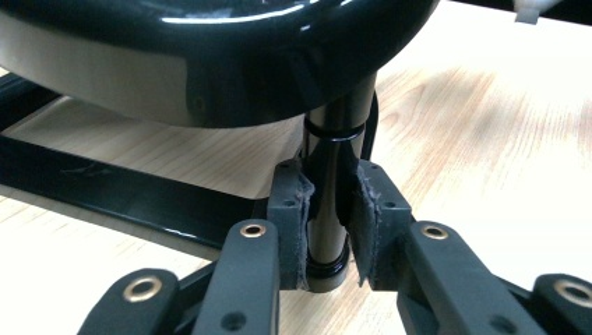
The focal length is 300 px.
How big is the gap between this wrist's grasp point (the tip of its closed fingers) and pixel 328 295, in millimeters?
45

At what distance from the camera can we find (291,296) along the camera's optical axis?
115 millimetres

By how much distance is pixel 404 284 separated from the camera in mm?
71

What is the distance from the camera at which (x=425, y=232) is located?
6.9cm

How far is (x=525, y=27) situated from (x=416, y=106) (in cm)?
21.9

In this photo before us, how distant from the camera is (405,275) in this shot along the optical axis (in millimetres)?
71

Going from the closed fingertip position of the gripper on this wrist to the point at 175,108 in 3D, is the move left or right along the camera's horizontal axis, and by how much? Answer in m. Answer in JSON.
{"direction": "left", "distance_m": 0.033}

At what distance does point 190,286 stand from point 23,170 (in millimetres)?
149

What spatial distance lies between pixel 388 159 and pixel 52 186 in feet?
0.570

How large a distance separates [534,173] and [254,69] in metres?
0.185

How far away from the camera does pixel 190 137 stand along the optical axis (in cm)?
19.1

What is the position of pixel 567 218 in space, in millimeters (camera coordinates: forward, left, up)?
(148, -134, -25)

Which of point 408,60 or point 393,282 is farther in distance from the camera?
point 408,60

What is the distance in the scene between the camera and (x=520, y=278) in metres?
0.125

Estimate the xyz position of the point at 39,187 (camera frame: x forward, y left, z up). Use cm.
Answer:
(14.3, 12.2, -1.0)

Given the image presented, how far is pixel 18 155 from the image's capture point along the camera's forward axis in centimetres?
16.2

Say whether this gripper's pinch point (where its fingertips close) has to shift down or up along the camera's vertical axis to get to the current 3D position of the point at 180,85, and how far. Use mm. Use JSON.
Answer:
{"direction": "up", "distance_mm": 21}

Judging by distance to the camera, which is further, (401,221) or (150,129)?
(150,129)

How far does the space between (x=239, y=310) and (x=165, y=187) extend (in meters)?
0.106

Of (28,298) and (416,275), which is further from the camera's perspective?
(28,298)

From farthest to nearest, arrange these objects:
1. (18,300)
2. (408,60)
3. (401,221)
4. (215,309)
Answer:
(408,60) > (18,300) > (401,221) > (215,309)

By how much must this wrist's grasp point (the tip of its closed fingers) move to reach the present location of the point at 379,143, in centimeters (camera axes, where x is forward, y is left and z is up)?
(7.4, -4.1, 2.2)

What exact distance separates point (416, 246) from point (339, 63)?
0.136 ft

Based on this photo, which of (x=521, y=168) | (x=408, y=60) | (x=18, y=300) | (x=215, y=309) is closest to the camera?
(x=215, y=309)

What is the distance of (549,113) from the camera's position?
0.209 meters

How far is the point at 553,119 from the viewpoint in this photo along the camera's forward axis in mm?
205

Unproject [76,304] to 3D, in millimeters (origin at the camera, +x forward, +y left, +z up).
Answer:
(118, 86, -54)
